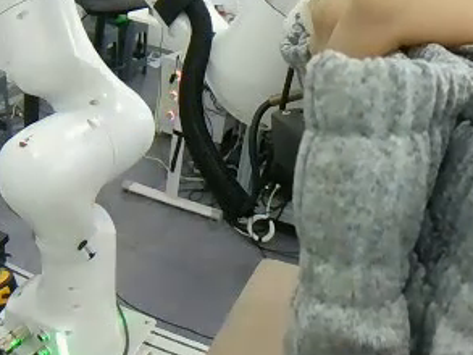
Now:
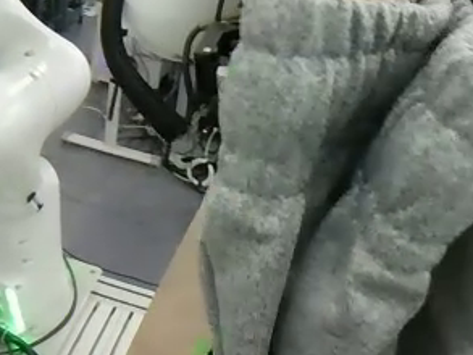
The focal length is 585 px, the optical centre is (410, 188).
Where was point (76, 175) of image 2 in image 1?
[135, 224]
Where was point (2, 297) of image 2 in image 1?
[51, 341]
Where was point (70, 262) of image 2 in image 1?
[123, 310]
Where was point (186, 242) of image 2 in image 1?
[244, 298]
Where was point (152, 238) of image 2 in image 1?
[208, 290]
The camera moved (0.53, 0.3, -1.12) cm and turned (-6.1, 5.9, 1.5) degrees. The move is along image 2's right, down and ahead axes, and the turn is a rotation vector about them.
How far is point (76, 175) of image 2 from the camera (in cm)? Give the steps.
In image 1: (135, 224)
Lens distortion: too large to triangulate
Depth by eye ~ 219.8 cm
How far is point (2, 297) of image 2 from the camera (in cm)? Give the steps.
In image 1: (51, 341)
Lens distortion: too large to triangulate
Depth by eye ~ 65.0 cm
